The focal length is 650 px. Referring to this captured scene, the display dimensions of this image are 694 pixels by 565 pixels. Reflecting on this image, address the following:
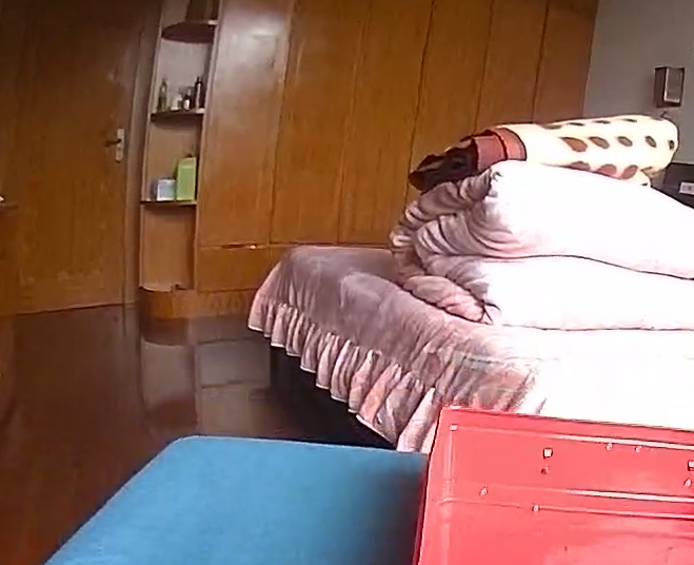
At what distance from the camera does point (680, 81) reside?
316.3 centimetres

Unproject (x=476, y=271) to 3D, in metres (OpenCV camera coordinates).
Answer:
(0.251, -0.023, 1.256)

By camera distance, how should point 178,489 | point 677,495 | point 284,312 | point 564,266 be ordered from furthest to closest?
point 284,312 > point 564,266 > point 178,489 > point 677,495

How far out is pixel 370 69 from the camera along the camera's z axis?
3527 millimetres

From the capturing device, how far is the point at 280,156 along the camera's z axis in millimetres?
3464

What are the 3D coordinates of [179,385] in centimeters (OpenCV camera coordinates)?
(-65.2, 35.9, 243.0)

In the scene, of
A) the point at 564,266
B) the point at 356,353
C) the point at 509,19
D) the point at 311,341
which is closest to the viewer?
the point at 564,266

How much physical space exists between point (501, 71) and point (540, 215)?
2.90m

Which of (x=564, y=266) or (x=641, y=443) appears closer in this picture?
(x=641, y=443)

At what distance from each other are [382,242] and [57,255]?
6.380 feet

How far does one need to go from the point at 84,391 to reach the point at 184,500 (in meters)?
2.12

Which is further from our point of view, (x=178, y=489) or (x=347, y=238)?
(x=347, y=238)

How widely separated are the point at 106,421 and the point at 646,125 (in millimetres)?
1797

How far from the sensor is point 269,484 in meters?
0.43

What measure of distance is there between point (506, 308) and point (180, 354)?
1.95 meters

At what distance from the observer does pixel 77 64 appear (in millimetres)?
3496

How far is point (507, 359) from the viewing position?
102.1cm

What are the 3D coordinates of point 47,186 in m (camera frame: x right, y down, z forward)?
(-1.797, -0.669, 3.570)

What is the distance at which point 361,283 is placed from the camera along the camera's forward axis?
1686 mm

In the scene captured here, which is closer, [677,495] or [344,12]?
[677,495]

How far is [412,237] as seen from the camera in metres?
1.46

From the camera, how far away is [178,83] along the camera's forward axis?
135.81 inches

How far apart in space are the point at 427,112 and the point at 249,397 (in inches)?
82.31
